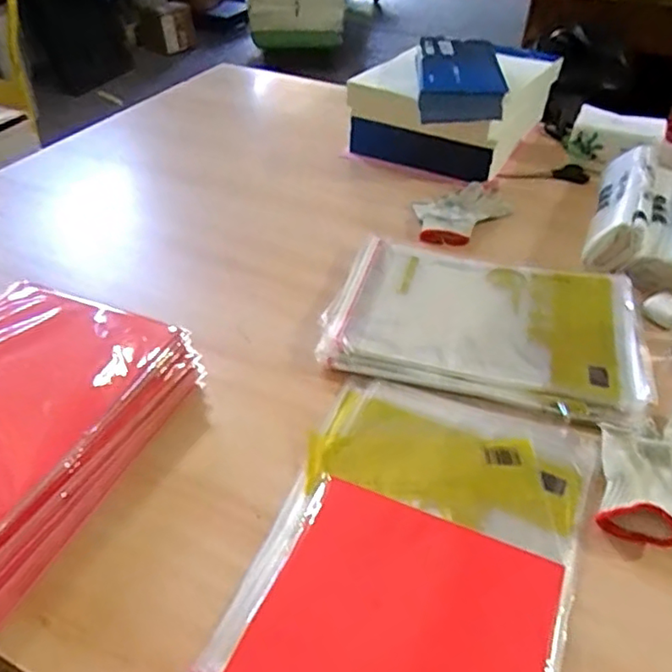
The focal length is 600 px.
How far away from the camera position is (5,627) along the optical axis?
0.444 meters

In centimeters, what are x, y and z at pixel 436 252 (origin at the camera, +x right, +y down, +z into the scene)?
(14.0, -11.6, 84.0)

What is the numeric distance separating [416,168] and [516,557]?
28.12 inches

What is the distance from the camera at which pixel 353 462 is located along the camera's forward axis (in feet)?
1.847

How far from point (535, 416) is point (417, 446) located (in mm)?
126

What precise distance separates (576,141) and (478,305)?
1.596 ft

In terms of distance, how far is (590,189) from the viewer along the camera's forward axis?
101.0 cm

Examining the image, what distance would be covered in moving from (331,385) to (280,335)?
0.094m

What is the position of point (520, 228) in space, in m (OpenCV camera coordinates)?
(0.279, -0.162, 0.912)

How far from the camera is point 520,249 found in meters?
0.881

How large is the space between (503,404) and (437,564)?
194mm

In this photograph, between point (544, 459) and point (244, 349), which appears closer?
point (544, 459)

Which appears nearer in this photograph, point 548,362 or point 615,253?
point 548,362

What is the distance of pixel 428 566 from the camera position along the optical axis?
487 mm

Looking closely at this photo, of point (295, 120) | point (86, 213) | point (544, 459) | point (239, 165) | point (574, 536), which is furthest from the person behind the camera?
point (295, 120)

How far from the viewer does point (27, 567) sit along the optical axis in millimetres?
466

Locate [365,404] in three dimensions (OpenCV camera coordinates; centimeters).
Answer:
(3.0, 7.0, 62.0)

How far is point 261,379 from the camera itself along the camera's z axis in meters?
0.652

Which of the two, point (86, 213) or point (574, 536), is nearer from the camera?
point (574, 536)

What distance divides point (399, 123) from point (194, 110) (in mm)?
422

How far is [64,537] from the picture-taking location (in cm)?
49.1

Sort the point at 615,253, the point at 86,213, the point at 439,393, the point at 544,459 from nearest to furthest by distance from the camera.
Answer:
the point at 544,459 → the point at 439,393 → the point at 615,253 → the point at 86,213

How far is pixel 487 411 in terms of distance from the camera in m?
0.610
